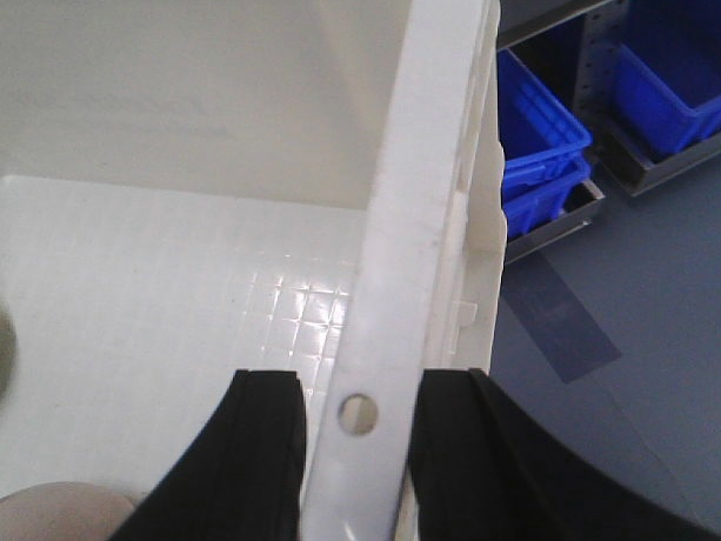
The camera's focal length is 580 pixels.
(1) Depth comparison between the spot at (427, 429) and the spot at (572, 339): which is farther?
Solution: the spot at (572, 339)
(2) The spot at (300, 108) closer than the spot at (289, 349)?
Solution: yes
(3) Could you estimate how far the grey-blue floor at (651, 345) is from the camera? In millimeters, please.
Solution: 1185mm
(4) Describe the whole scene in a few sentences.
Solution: A close-up view looks down over the pale rim of an open white container, with two black gripper fingers at the bottom of the picture. The container's inside fills the left side, with rounded objects partly visible at the left edge and bottom-left corner. On the right is a grey-blue floor, with blue bins or trays near the top.
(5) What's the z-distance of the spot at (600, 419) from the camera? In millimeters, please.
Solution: 1157mm
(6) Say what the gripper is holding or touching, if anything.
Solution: The black gripper fingers are on either side of the rim of a white, open container and appear to be gripping it.
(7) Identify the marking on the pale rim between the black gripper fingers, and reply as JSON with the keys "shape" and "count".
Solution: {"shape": "round", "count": 1}
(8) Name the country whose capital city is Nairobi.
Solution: Nairobi is the capital city of Kenya.
